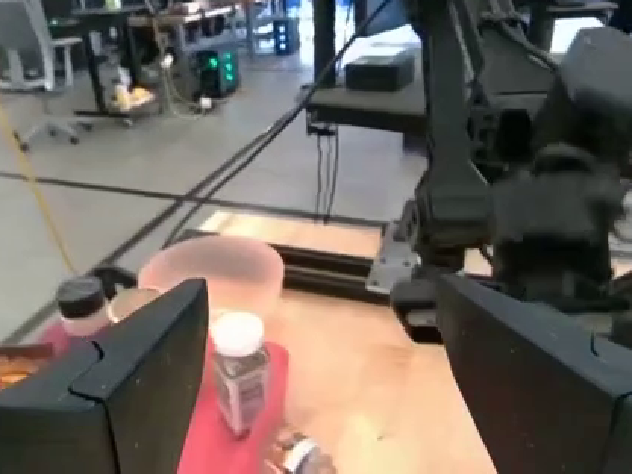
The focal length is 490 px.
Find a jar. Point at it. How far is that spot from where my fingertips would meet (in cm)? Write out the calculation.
Where the fingertips would meet: at (317, 292), depth ~ 11.0 cm
Jar: at (81, 300), depth ~ 46.8 cm
Ahead = object depth - fingertip depth = 46.8 - 11.0 = 35.8 cm
Right of the fingertips ~ -19.3 cm
Down from the fingertips ~ 7.1 cm
Distance = sqrt(ahead**2 + right**2 + down**2) = sqrt(35.8**2 + (-19.3)**2 + 7.1**2) = 41.3 cm
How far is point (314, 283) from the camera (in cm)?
63.7
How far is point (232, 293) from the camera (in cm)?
63.0
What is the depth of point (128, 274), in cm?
62.9
